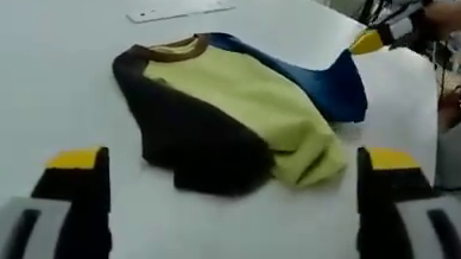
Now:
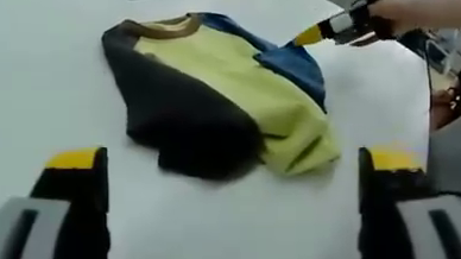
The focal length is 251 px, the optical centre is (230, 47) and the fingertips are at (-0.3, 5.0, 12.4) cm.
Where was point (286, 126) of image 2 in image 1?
[294, 141]
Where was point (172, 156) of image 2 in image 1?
[187, 176]
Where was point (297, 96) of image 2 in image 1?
[304, 112]
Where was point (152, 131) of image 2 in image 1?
[166, 152]
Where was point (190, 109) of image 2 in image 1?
[201, 131]
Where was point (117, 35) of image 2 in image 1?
[126, 60]
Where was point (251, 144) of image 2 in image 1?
[261, 161]
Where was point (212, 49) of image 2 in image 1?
[219, 69]
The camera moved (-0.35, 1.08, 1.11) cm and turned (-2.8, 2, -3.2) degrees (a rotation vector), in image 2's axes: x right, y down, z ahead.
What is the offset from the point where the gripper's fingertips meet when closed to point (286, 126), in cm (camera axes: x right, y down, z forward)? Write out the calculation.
Match in image 1: (294, 141)
Lens distortion: small
Corrected for the turn = (294, 141) rotated by (2.8, -2, 3.2) degrees = (279, 130)
Parallax in x = 279 - 286 = -7 px, too small to triangulate
Depth ≈ 22.9 cm
Right of the camera ≈ 5.4 cm
Down from the camera ≈ 7.6 cm
Offset = (right, down, depth) - fingertips = (5.4, 7.6, 22.9) - (-0.3, 5.0, 12.4) = (5.7, 2.6, 10.5) cm
Between the fingers? no
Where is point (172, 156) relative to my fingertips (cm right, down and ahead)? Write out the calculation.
Match in image 1: (187, 176)
Lens distortion: too large to triangulate
Depth ≈ 19.8 cm
Right of the camera ≈ -5.0 cm
Down from the camera ≈ 9.4 cm
Offset = (right, down, depth) - fingertips = (-5.0, 9.4, 19.8) - (-0.3, 5.0, 12.4) = (-4.7, 4.4, 7.4) cm
Between the fingers? no
